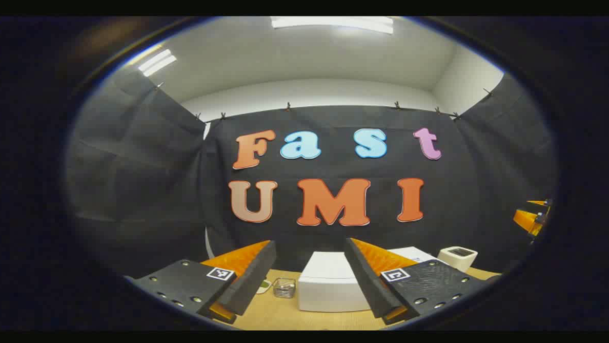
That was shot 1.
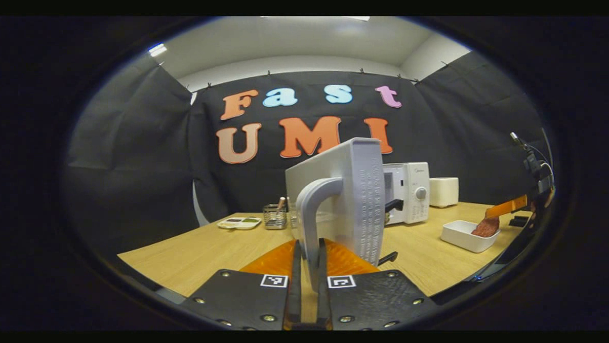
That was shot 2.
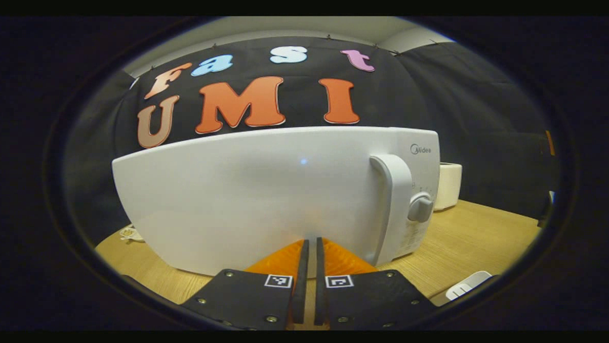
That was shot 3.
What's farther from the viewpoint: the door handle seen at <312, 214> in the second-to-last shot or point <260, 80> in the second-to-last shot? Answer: Point <260, 80> in the second-to-last shot is further.
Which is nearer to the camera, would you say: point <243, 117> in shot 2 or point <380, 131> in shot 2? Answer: That's point <380, 131> in shot 2.
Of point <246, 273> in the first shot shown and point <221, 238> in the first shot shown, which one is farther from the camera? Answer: Point <221, 238> in the first shot shown sits farther back.
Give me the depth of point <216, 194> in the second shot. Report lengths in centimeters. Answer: Estimated at 107.6 centimeters.
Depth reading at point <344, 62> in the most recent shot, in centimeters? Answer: I'd say 51.8 centimeters.
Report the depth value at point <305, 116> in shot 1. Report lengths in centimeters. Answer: That's 82.8 centimeters.
